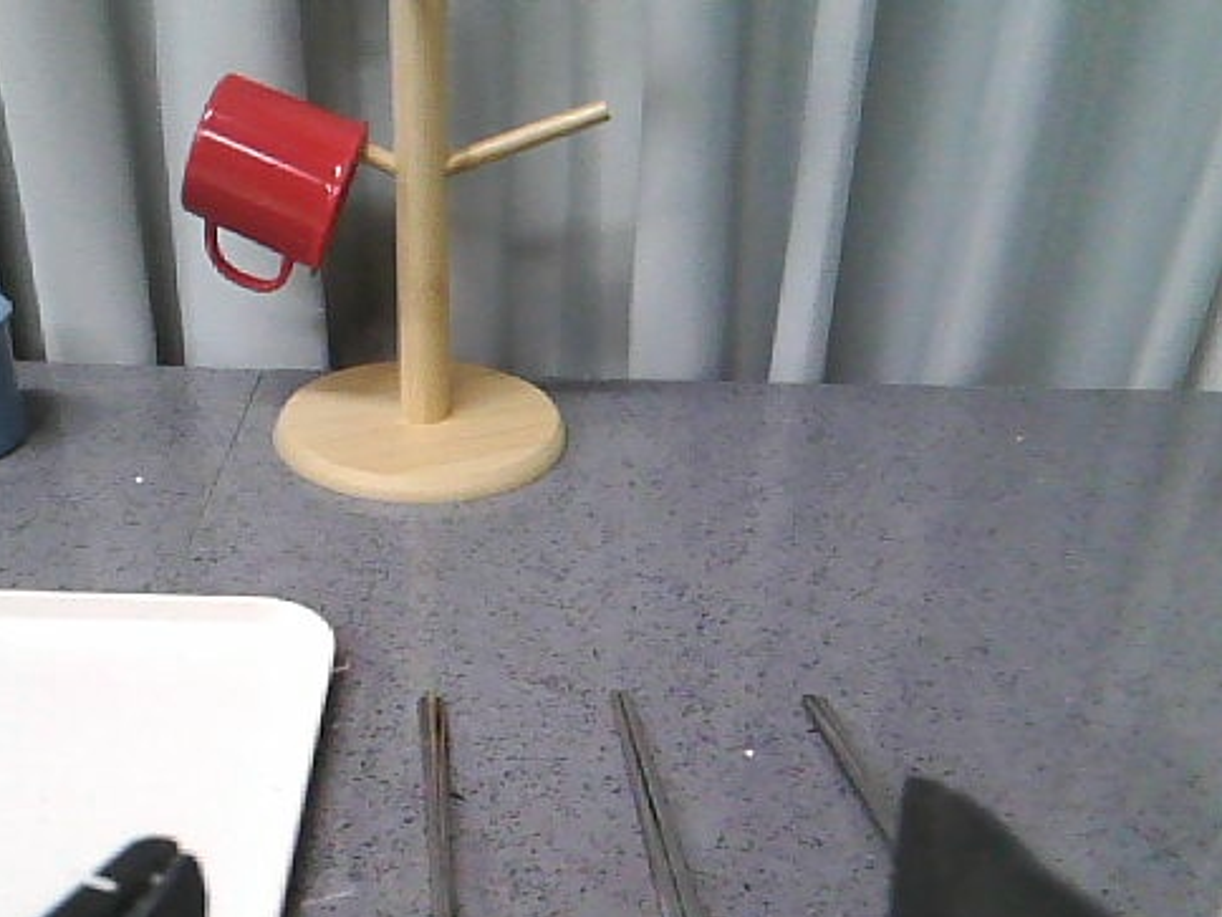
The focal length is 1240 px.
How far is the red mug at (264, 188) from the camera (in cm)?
53.4
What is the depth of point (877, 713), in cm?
46.5
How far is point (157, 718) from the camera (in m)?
0.45
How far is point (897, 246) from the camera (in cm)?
70.3
